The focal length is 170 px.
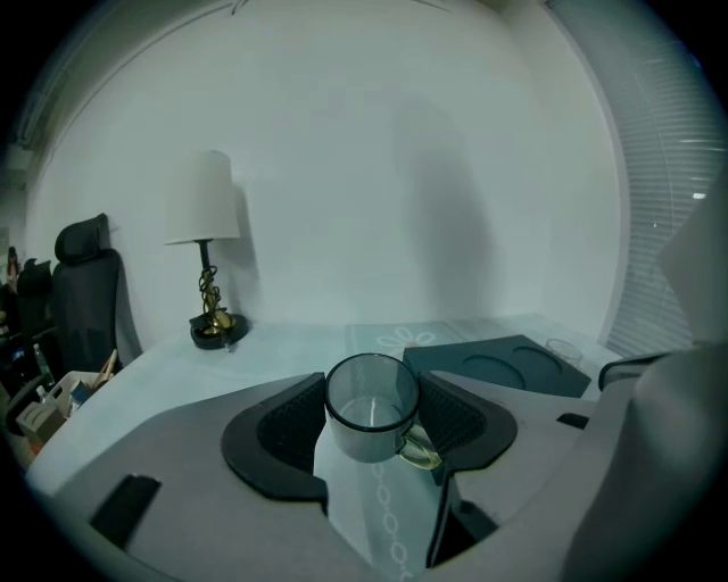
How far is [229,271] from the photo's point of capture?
1.150 feet

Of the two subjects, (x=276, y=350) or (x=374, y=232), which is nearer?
(x=276, y=350)

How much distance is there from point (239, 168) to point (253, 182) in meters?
0.055

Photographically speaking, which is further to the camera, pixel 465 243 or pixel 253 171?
pixel 465 243

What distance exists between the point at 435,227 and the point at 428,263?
0.290 ft

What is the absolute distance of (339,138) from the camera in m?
0.305

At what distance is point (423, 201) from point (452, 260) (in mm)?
167

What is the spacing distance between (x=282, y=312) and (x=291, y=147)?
1.266ft

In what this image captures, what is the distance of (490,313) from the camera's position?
0.482 m

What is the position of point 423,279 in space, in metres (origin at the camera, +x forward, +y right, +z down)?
(0.421, 0.142, -0.029)

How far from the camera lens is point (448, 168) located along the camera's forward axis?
352 mm

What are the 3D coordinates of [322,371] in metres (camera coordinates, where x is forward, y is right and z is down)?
(0.258, -0.072, 0.130)

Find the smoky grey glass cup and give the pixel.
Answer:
[366,408]

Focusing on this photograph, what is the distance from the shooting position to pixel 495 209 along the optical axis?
395mm

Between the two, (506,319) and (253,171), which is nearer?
(253,171)

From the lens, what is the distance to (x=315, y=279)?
15.19 inches

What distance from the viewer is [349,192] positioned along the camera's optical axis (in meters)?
0.345

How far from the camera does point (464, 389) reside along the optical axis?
0.204ft
